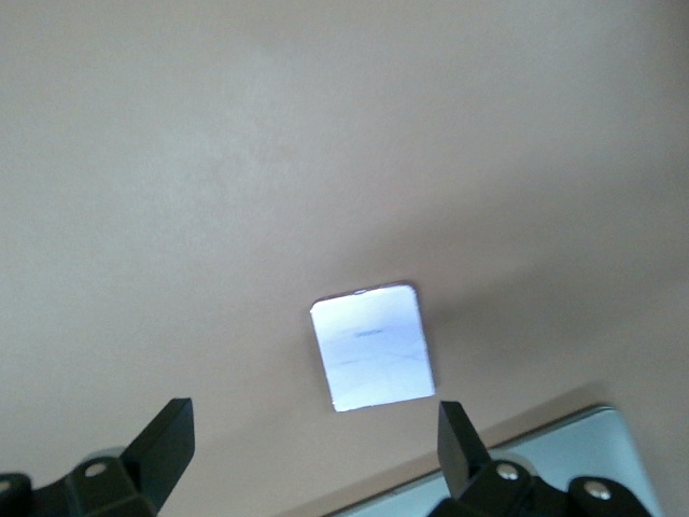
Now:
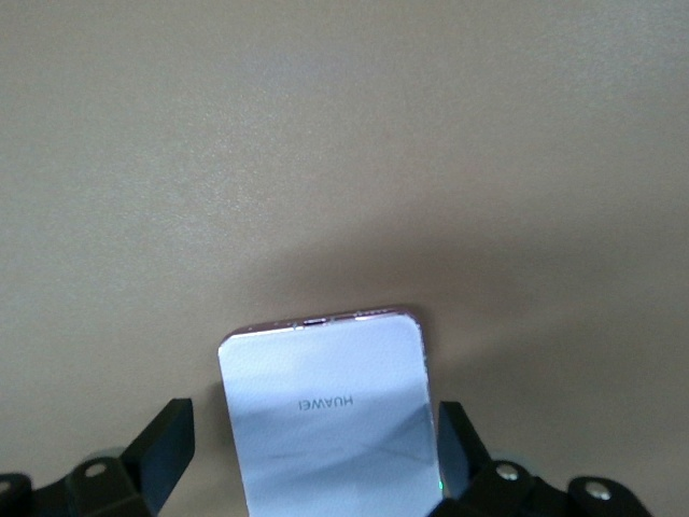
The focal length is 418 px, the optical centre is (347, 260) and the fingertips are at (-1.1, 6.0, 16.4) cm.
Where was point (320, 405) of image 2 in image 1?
[365, 334]
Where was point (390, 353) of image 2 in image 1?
[399, 305]
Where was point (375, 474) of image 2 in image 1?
[395, 368]
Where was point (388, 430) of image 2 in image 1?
[401, 345]
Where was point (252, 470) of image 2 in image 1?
[332, 371]
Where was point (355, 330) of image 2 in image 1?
[379, 295]
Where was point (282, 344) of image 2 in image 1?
[345, 303]
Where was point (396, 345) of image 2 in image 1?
[402, 301]
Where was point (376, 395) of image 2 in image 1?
[394, 327]
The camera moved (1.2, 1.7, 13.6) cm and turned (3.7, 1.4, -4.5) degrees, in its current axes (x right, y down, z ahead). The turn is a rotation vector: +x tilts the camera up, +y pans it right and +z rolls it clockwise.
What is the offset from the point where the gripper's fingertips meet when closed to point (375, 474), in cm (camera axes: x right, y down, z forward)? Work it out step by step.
Same point in image 1: (395, 368)
Lens distortion: small
Corrected for the turn = (395, 368) rotated by (-3.7, -1.4, 4.5) degrees = (376, 400)
Disparity in y = 400 - 474 = -74 px
Pixels from centre = 400 - 260 = 140 px
Depth = (focal length × move down - pixels from centre × move ahead) / disparity = (418 × 1.7 - 140 × 13.6) / (-74) = (710.6 - 1904) / (-74) = -1193.4 / (-74) = 16.1 cm
Right of the camera = (x - centre x) × depth / focal length = (375 - 347) × 16.1 / 418 = 1.1 cm
Down from the camera = (y - centre y) × depth / focal length = (474 - 260) × 16.1 / 418 = 8.2 cm
From the fingertips = (right, down, depth) - fingertips = (1.1, 8.2, 16.1) - (-1.1, 6.0, 16.4) = (2.2, 2.2, -0.3) cm
Between the fingers? no
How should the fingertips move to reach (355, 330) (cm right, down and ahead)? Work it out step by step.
Same point in image 1: (379, 295)
Lens distortion: small, but the point shifts too little to triangulate reliably
Estimated depth ≈ 14.9 cm
Right of the camera = (x - centre x) × depth / focal length = (355 - 347) × 14.9 / 418 = 0.3 cm
Down from the camera = (y - centre y) × depth / focal length = (330 - 260) × 14.9 / 418 = 2.5 cm
From the fingertips = (right, down, depth) - fingertips = (0.3, 2.5, 14.9) - (-1.1, 6.0, 16.4) = (1.4, -3.5, -1.5) cm
Between the fingers? no
